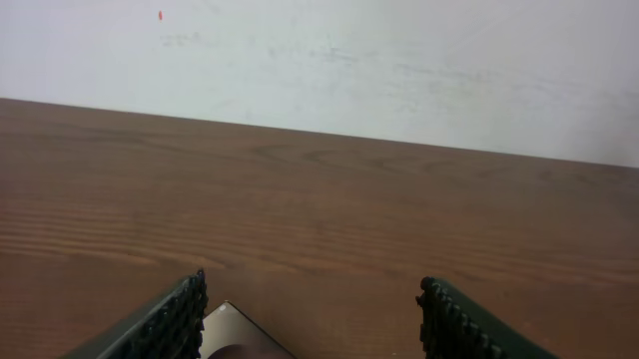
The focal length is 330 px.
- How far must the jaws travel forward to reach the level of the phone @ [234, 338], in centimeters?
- 9.3 centimeters.
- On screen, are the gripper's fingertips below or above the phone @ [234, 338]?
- Above.
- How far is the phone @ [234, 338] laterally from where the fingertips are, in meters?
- Left 0.065 meters.
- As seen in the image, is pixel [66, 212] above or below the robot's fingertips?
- Above.
